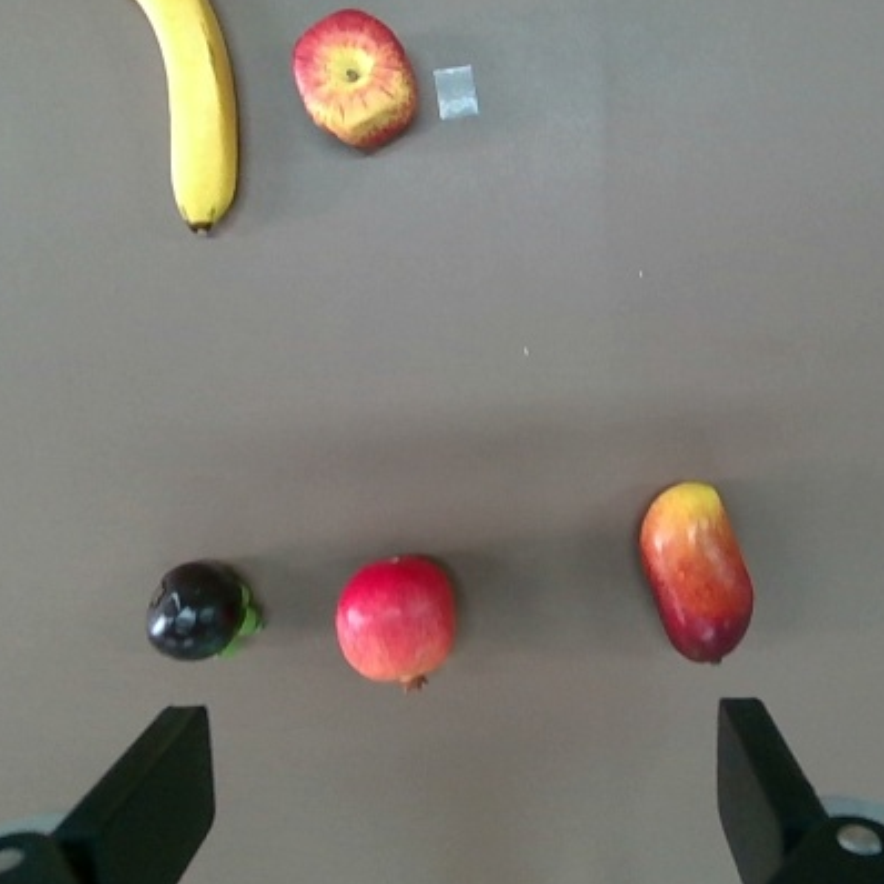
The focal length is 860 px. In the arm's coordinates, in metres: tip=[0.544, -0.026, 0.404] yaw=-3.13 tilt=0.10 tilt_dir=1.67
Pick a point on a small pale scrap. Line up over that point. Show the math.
Small pale scrap: at (454, 92)
Spot straight below the gripper: (503, 372)
Error right in the picture ≈ -0.027 m
Error up in the picture ≈ 0.177 m
Picture right, in the arm's axes = (cos(yaw), sin(yaw)) = (cos(-3.13), sin(-3.13)) = (-1.000, -0.012)
Picture up, in the arm's axes = (-sin(yaw), cos(yaw)) = (0.012, -1.000)
Move = error right * picture right + error up * picture up = -0.027 * (-1.000, -0.012) + 0.177 * (0.012, -1.000) = (0.029, -0.177) m
Target = tip + move = (0.544, -0.026) + (0.029, -0.177) = (0.573, -0.203) m
Distance to move = sqrt(0.029^2 + (-0.177)^2) = 0.179 m
Lined up before the move (within 0.02 m)? 0.179 >= 0.02, so no
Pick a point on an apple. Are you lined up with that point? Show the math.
Apple: at (354, 78)
Spot straight below the gripper: (503, 372)
Error right in the picture ≈ -0.079 m
Error up in the picture ≈ 0.178 m
Picture right, in the arm's axes = (cos(yaw), sin(yaw)) = (cos(-3.13), sin(-3.13)) = (-1.000, -0.012)
Picture up, in the arm's axes = (-sin(yaw), cos(yaw)) = (0.012, -1.000)
Move = error right * picture right + error up * picture up = -0.079 * (-1.000, -0.012) + 0.178 * (0.012, -1.000) = (0.081, -0.177) m
Target = tip + move = (0.544, -0.026) + (0.081, -0.177) = (0.625, -0.203) m
Distance to move = sqrt(0.081^2 + (-0.177)^2) = 0.195 m
Lined up (within 0.02 m)? 0.195 >= 0.02, so no
